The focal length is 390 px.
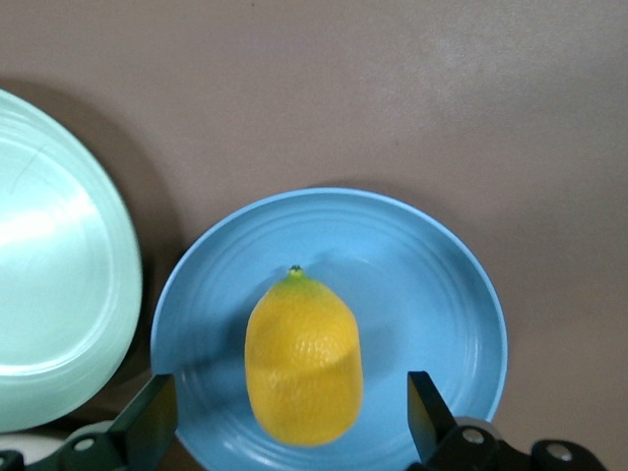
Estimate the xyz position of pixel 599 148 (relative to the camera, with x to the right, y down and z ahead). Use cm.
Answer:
(15.6, -4.8, 21.2)

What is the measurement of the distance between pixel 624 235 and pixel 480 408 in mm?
128

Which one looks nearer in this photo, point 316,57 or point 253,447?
point 316,57

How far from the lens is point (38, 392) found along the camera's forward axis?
0.239m

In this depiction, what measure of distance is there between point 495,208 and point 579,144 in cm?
5.6

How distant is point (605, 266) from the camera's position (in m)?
0.224

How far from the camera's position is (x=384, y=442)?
0.236 meters

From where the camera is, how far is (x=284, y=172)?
0.221 metres

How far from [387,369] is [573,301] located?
117 millimetres

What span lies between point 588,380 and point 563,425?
0.033 m

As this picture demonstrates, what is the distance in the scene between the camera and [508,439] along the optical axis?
0.813 feet

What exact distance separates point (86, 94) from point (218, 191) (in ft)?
0.293

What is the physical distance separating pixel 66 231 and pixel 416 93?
0.208m

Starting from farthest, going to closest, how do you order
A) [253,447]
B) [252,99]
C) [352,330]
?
1. [253,447]
2. [252,99]
3. [352,330]

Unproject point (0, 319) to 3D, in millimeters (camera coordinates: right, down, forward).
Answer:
(-186, 50, 234)

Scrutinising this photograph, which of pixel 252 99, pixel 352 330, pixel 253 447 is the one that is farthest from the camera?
pixel 253 447

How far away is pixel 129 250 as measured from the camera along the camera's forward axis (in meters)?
0.209

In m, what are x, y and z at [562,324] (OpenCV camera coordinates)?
(0.149, 0.053, 0.232)

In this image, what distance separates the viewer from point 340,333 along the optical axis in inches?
7.34

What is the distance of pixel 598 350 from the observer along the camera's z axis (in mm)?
234

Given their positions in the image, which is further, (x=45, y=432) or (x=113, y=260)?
(x=45, y=432)

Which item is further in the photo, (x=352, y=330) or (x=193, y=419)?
(x=193, y=419)

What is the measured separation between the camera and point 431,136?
8.43 inches
